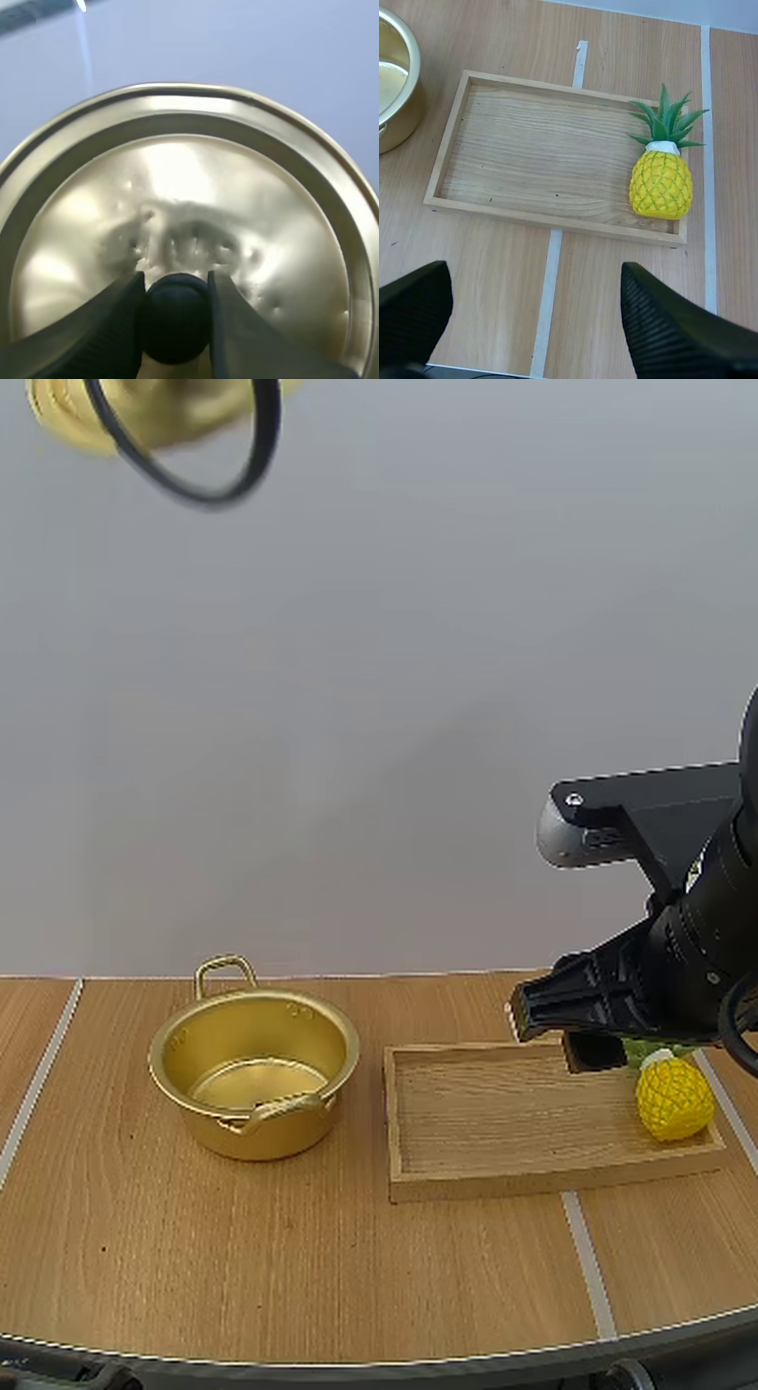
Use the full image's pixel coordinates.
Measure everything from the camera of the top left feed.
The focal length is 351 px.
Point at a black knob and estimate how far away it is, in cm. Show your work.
Location: (175, 312)
Edge pixels: (174, 274), (174, 364)
Size in the image = 364 - 274 = 90 px
True size: about 2.9 cm
Depth = focal length * true size / size in the image = 351 * 2.9 / 90 = 11.3 cm
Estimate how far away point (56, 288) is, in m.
0.146
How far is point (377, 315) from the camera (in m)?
0.138
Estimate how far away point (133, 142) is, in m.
0.154
